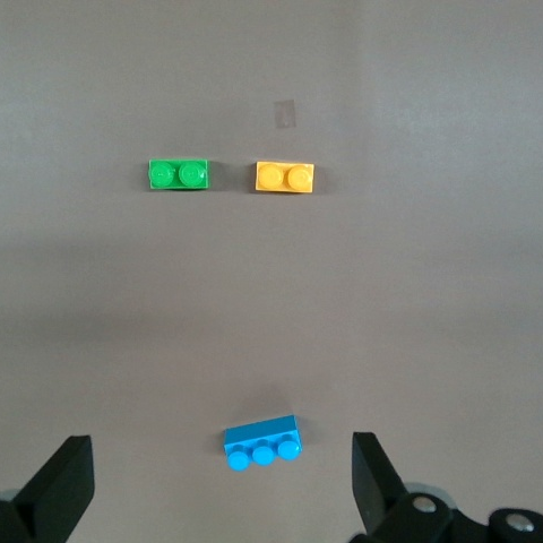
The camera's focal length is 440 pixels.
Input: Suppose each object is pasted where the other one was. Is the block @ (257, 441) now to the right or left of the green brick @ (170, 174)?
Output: left
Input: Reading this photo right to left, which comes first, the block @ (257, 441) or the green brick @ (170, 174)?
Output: the block
